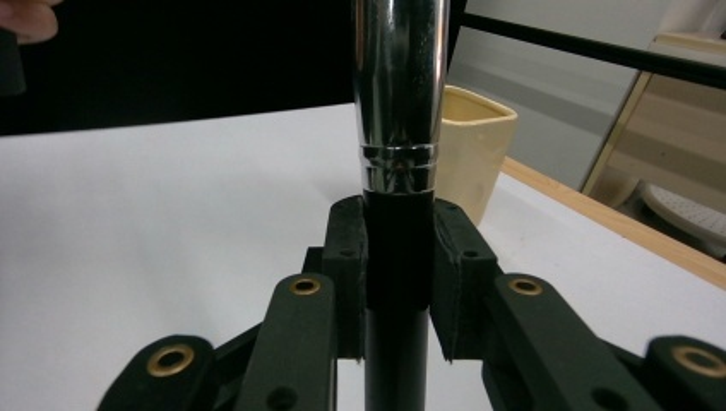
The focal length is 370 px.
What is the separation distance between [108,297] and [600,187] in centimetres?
160.3

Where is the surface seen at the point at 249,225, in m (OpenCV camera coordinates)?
(-0.091, 0.015, 0.301)

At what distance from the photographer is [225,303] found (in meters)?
0.233

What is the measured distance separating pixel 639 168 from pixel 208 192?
4.629 feet

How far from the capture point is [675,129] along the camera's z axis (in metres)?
1.135

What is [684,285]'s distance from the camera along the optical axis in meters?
0.304

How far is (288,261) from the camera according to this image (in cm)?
27.2

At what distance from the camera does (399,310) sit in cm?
8.8

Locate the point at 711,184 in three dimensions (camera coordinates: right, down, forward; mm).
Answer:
(1046, -67, 1102)

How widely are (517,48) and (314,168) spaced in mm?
1345

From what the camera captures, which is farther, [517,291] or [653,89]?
[653,89]

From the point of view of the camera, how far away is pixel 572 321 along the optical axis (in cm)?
5.9

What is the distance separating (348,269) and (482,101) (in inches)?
10.42

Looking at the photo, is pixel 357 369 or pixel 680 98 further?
pixel 680 98

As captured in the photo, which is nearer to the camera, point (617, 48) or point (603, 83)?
point (617, 48)

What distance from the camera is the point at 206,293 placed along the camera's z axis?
0.237m

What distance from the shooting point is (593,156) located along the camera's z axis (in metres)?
1.312
